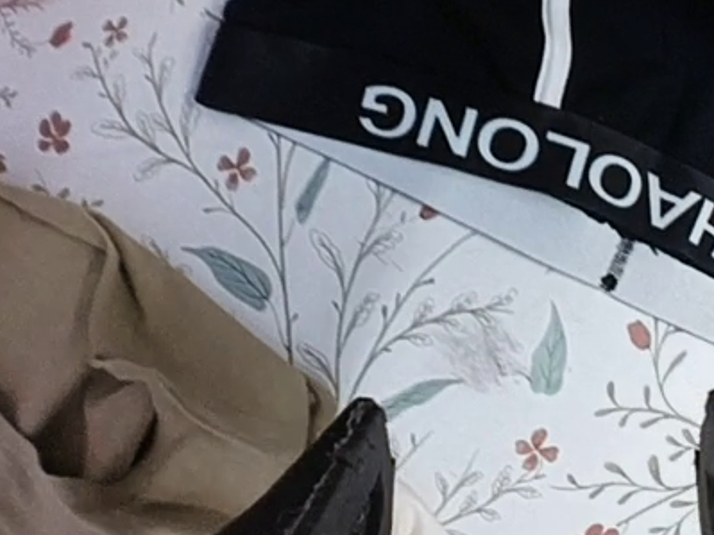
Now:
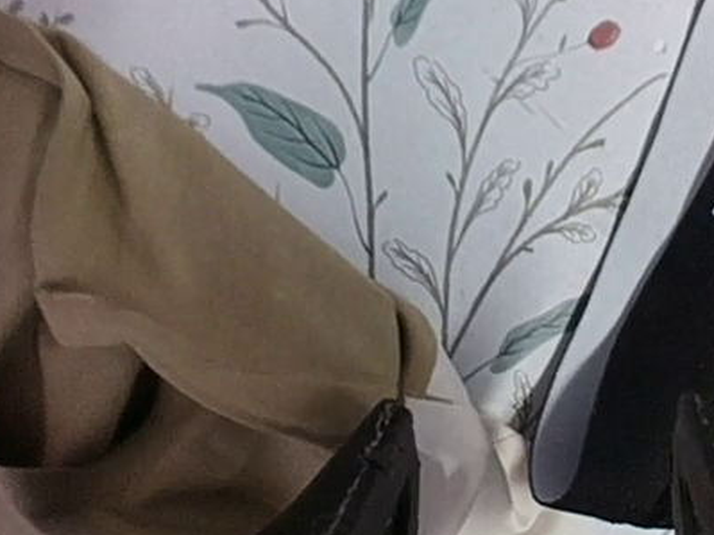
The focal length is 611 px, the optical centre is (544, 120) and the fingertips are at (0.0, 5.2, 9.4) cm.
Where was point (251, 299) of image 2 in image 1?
[221, 378]
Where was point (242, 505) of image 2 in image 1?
[208, 511]
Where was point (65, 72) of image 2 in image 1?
[108, 241]
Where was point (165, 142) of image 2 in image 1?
[167, 283]
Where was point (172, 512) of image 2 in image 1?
[164, 512]
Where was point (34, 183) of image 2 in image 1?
[89, 300]
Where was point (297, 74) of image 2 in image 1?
[242, 242]
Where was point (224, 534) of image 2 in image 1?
[199, 526]
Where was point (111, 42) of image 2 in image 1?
[128, 219]
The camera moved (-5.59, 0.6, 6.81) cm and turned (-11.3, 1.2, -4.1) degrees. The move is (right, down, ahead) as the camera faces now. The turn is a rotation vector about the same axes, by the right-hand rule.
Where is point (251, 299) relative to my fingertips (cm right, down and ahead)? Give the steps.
In image 1: (221, 378)
Lens distortion: too large to triangulate
Depth by eye ~ 9.8 cm
Right of the camera ~ -5.3 cm
Down from the camera ~ 3.2 cm
From the fingertips = (right, down, depth) - fingertips = (-5.3, 3.2, 9.8) - (0.0, 5.2, 9.4) = (-5.3, -2.0, 0.4) cm
Between the fingers? no
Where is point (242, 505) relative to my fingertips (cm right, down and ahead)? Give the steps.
In image 1: (208, 511)
Lens distortion: too large to triangulate
Depth by eye ~ 9.7 cm
Right of the camera ~ -6.2 cm
Down from the camera ~ 7.9 cm
From the fingertips = (right, down, depth) - fingertips = (-6.2, 7.9, 9.7) - (0.0, 5.2, 9.4) = (-6.2, 2.7, 0.3) cm
Between the fingers? no
